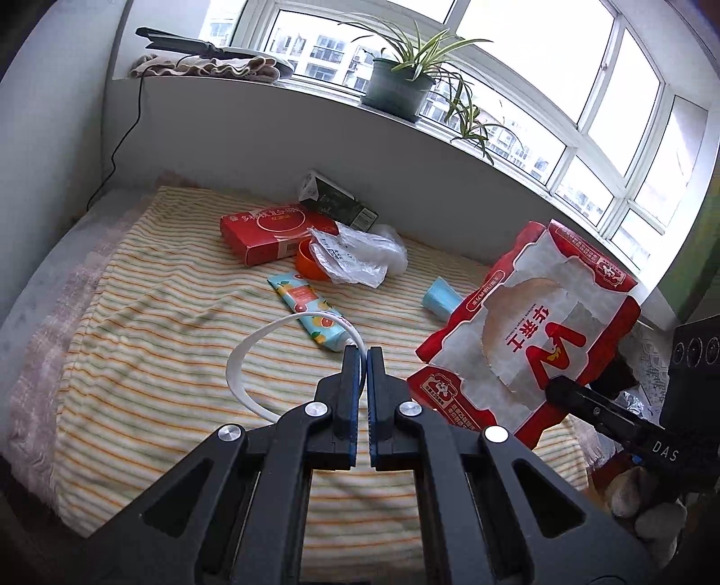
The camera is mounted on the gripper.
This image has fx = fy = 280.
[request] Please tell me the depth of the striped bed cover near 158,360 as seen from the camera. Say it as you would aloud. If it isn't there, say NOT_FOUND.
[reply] sixteen centimetres
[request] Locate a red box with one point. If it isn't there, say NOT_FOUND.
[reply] 270,234
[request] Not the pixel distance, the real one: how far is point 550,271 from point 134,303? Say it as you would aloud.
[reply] thirty-three centimetres
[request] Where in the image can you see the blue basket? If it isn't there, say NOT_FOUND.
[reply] NOT_FOUND
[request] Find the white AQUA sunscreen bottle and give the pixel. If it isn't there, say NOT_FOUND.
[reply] NOT_FOUND
